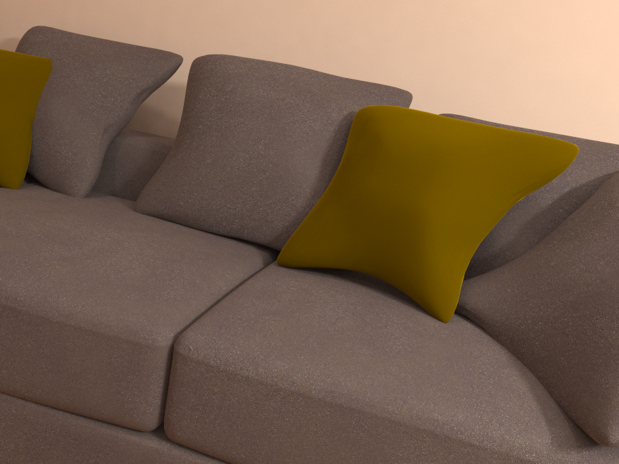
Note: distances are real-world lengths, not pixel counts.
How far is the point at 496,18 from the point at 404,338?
1478mm

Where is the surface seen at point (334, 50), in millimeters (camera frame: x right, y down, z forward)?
(99, -715, 2481)

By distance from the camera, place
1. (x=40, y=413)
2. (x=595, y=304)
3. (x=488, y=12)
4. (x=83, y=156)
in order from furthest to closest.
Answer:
(x=488, y=12) → (x=83, y=156) → (x=40, y=413) → (x=595, y=304)

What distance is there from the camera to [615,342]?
115 centimetres

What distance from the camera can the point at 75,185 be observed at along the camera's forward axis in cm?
211

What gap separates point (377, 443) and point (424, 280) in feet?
1.53

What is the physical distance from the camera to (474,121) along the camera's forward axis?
6.60ft

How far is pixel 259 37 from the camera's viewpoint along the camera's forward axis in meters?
2.54

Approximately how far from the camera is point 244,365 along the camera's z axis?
1202mm

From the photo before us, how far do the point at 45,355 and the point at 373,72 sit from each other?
1661 millimetres

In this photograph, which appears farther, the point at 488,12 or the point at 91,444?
the point at 488,12

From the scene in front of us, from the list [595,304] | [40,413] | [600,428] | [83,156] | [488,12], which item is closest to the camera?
[600,428]

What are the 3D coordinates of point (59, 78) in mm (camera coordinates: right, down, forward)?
(-884, -543, 2207)

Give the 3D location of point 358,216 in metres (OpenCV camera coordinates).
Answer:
(0.13, -0.04, 1.63)

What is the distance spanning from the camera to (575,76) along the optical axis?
230cm

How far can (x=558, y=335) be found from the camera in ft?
4.20

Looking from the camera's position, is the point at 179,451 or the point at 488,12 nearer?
the point at 179,451

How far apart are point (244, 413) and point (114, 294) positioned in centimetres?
39

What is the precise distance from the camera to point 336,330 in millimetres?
1351

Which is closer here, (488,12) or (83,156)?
(83,156)

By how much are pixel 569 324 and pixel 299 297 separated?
1.97 ft

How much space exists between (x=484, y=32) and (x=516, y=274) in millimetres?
1212

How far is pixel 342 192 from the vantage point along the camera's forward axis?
1.70 meters
